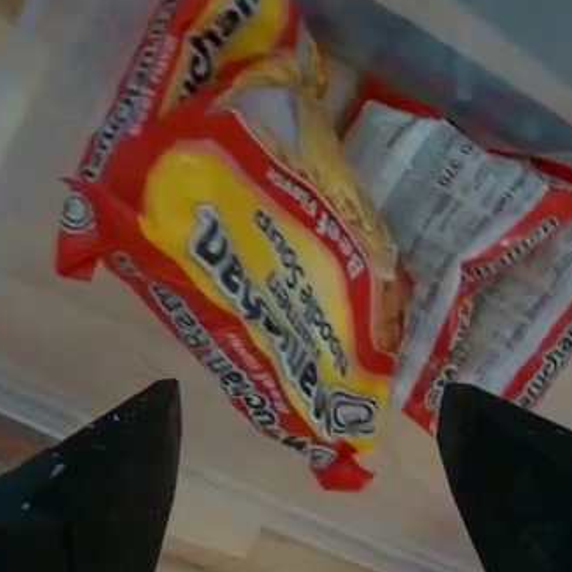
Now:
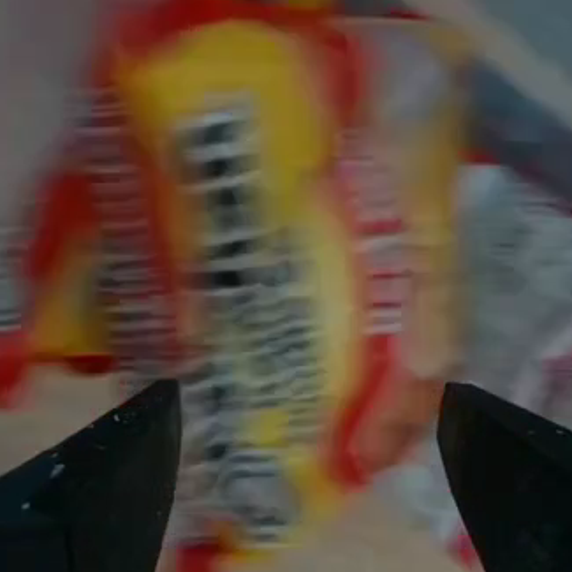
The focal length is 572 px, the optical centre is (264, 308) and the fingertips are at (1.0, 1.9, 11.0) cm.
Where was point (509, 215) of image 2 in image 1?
[444, 155]
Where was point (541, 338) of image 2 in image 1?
[465, 245]
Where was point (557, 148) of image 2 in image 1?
[494, 101]
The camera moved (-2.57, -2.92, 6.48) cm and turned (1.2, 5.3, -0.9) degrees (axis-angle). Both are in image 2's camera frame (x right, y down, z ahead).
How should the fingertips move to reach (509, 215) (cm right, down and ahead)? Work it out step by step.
In image 1: (444, 155)
Lens distortion: small
Corrected for the turn = (444, 155) rotated by (-1.2, -5.3, 0.9) degrees = (389, 174)
Disparity in x = 389 - 509 = -120 px
Pixels from centre = 389 - 264 = 125 px
Depth = (focal length * move right - pixels from centre * move ahead) / disparity = (572 * (-2.57) - 125 * 6.48) / (-120) = (-1470.04 - 810) / (-120) = -2280.04 / (-120) = 19.0 cm
Right of the camera = (x - centre x) * depth / focal length = (509 - 264) * 19.0 / 572 = 8.1 cm
Down from the camera = (y - centre y) * depth / focal length = (215 - 308) * 19.0 / 572 = -3.1 cm
Offset = (right, down, depth) - fingertips = (8.1, -3.1, 19.0) - (1.0, 1.9, 11.0) = (7.1, -5.0, 8.0) cm
Would the fingertips close on that exact spot? no
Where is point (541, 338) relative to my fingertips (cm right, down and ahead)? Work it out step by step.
In image 1: (465, 245)
Lens distortion: small
Corrected for the turn = (465, 245) rotated by (-1.2, -5.3, 0.9) degrees = (408, 261)
Disparity in x = 408 - 541 = -133 px
Pixels from centre = 408 - 264 = 144 px
Depth = (focal length * move right - pixels from centre * move ahead) / disparity = (572 * (-2.57) - 144 * 6.48) / (-133) = (-1470.04 - 933.12) / (-133) = -2403.16 / (-133) = 18.1 cm
Right of the camera = (x - centre x) * depth / focal length = (541 - 264) * 18.1 / 572 = 8.8 cm
Down from the camera = (y - centre y) * depth / focal length = (338 - 308) * 18.1 / 572 = 0.9 cm
Offset = (right, down, depth) - fingertips = (8.8, 0.9, 18.1) - (1.0, 1.9, 11.0) = (7.8, -1.0, 7.1) cm
Would the fingertips close on that exact spot? no
